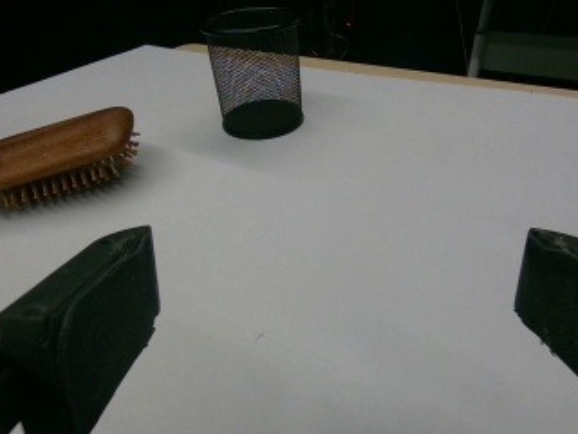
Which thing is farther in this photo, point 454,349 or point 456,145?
point 456,145

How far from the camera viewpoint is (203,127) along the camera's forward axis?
0.405 meters

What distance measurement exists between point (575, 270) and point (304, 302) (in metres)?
0.157

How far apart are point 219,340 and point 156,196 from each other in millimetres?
152

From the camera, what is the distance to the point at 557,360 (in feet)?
0.578

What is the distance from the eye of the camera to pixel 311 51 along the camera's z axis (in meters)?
1.776

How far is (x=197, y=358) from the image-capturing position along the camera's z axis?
195 mm

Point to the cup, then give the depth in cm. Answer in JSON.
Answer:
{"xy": [257, 76], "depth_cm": 33.6}

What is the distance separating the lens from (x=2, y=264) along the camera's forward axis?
26.1 cm

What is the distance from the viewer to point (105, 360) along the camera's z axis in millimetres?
67

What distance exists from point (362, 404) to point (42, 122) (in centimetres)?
45.4

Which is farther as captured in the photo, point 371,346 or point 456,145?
point 456,145

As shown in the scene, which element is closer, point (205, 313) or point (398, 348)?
point (398, 348)

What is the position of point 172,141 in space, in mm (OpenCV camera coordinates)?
(-112, -73, 383)

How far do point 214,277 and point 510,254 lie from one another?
179 millimetres

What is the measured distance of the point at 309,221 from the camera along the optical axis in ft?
0.888

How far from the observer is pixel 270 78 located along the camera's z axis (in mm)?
340

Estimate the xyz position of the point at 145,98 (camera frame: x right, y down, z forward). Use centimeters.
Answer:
(-17.4, -14.4, 48.0)
